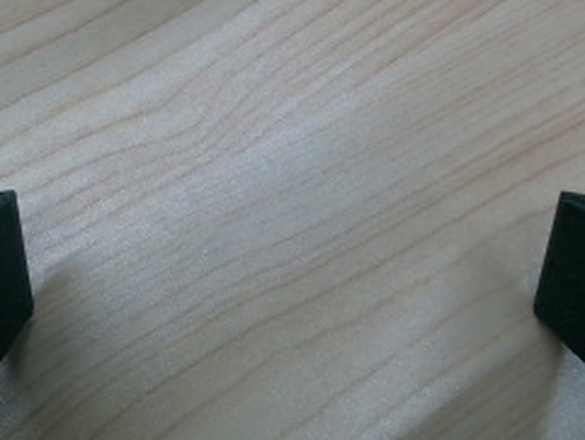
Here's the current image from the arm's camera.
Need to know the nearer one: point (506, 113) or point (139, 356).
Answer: point (139, 356)
